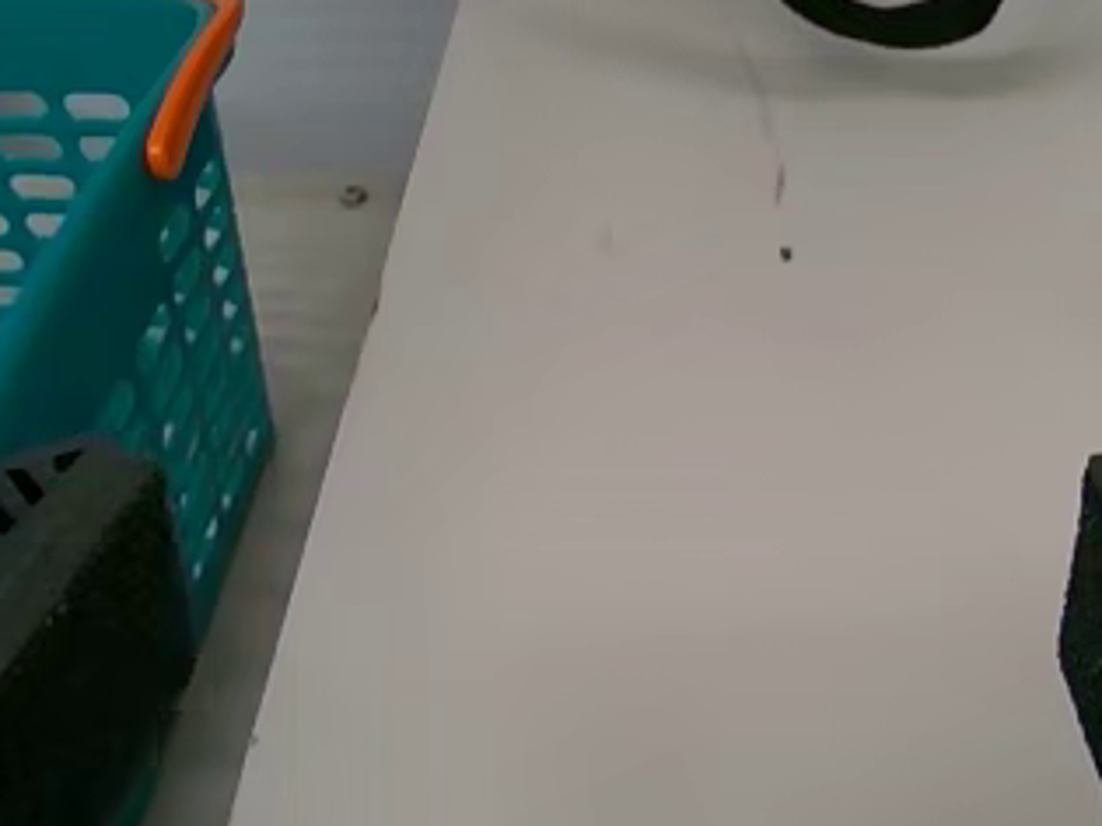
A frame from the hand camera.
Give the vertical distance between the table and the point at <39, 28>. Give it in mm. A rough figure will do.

26 mm

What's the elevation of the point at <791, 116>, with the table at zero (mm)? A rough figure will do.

0 mm

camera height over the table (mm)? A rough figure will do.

297 mm

